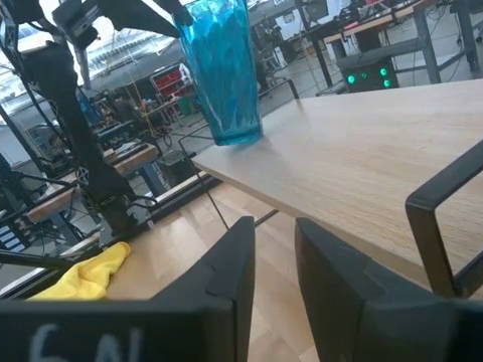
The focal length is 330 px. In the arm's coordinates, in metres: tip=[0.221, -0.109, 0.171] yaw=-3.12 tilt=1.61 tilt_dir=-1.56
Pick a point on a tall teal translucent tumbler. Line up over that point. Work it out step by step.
Tall teal translucent tumbler: pixel (214, 40)
Spot straight below the gripper: (325, 329)
Offset right in the picture ≈ -0.011 m
Offset up in the picture ≈ 0.310 m
Picture right, in the arm's axes = (cos(yaw), sin(yaw)) = (cos(-3.12), sin(-3.12)) = (-1.000, -0.022)
Picture up, in the arm's axes = (-sin(yaw), cos(yaw)) = (0.022, -1.000)
Move = offset right × picture right + offset up × picture up = -0.011 × (-1.000, -0.022) + 0.310 × (0.022, -1.000) = (0.018, -0.310) m
New position = tip + move = (0.221, -0.109) + (0.018, -0.310) = (0.239, -0.419) m
Distance to move = √(0.018² + (-0.310)²) = 0.311 m
Already lined up (within 0.02 m)? 0.311 ≥ 0.02, so no
